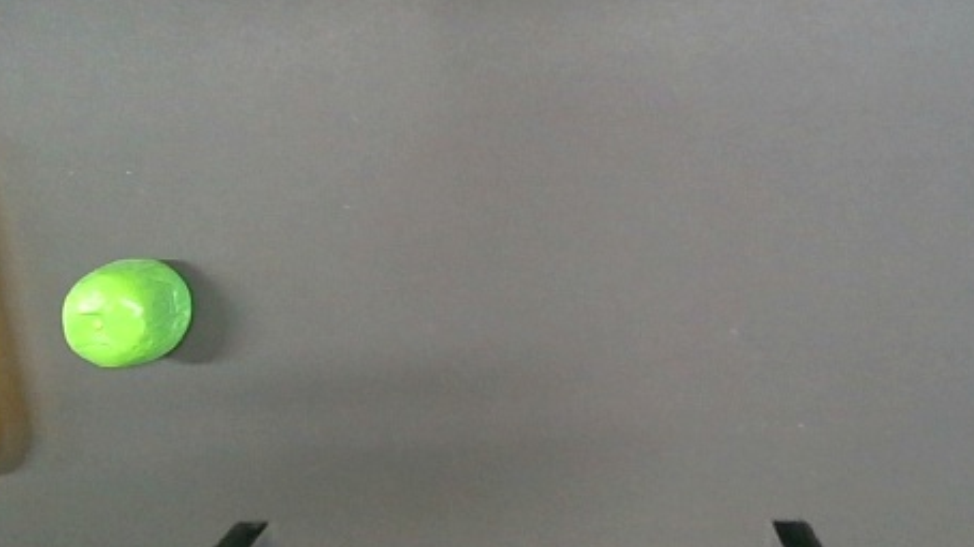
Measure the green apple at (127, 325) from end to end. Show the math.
Actual span ~ 7.4 cm
Endpoints: (127, 260), (127, 365)
Span in pixels = 365 - 260 = 105 px
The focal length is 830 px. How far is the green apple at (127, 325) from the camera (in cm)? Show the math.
Depth = focal length * actual span / span in pixels = 830 * 7.4 / 105 = 58.5 cm
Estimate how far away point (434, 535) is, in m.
0.638
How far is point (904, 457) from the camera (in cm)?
60.7
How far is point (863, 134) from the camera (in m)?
0.571
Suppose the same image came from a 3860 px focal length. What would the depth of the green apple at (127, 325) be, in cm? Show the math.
Depth = focal length * actual span / span in pixels = 3860 * 7.4 / 105 = 272.0 cm
